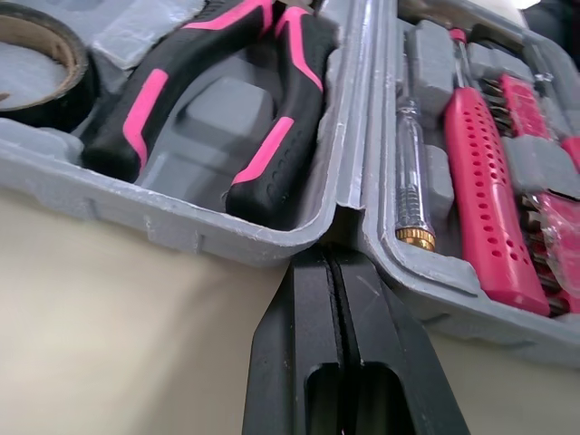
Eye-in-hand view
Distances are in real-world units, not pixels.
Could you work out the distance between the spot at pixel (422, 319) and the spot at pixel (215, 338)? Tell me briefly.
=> Best guess: 5.2 centimeters.
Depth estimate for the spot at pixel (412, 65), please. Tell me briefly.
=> 14.6 centimeters.
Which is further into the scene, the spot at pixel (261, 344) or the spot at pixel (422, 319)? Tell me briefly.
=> It's the spot at pixel (422, 319).
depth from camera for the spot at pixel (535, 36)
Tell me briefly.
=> I'd say 20.1 centimeters.
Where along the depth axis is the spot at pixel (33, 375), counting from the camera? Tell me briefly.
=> The depth is 6.8 centimeters.
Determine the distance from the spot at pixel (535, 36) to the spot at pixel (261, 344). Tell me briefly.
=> About 23.7 centimeters, straight-line.
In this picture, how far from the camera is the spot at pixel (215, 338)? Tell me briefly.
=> 8.1 centimeters from the camera.
